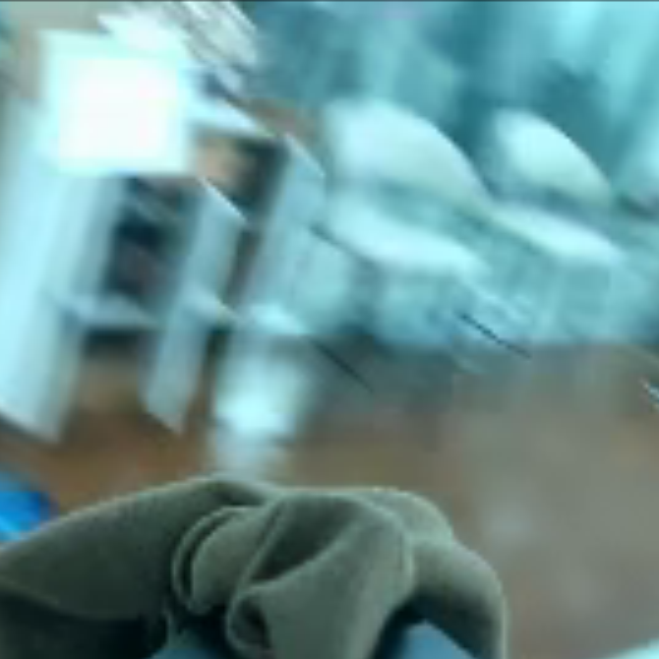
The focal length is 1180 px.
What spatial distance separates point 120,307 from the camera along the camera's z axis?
3.184 meters

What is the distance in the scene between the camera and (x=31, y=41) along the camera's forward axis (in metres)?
2.691

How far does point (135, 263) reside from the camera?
10.365ft

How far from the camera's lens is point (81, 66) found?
2.512 metres

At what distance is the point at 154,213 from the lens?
3.122 meters
